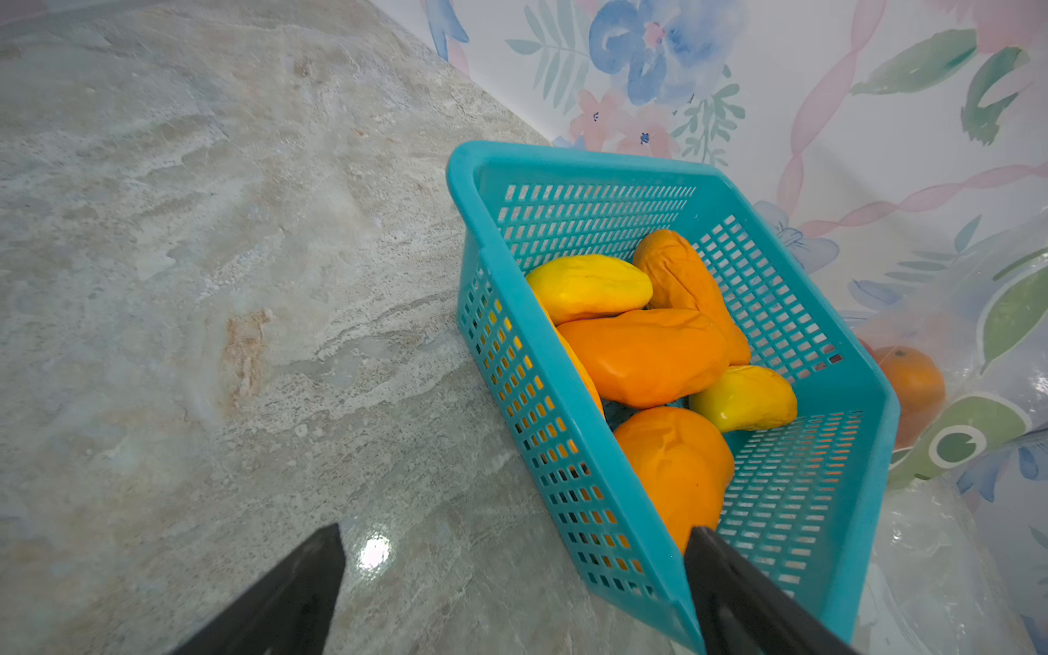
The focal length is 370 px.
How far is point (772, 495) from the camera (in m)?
0.247
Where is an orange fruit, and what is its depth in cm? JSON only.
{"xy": [678, 453], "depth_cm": 21.0}
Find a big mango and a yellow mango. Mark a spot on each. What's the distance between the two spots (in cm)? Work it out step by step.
Big mango: at (653, 356), depth ~ 25.7 cm
Yellow mango: at (584, 285), depth ~ 26.7 cm
Gap across the image ~ 6.7 cm
Depth gap = 26.7 - 25.7 = 1.0 cm
Total distance = sqrt(gap across the image**2 + depth gap**2) = sqrt(6.7**2 + 1.0**2) = 6.8 cm
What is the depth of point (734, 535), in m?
0.223
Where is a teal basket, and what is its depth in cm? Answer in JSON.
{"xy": [547, 203], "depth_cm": 23.9}
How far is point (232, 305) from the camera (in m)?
0.197
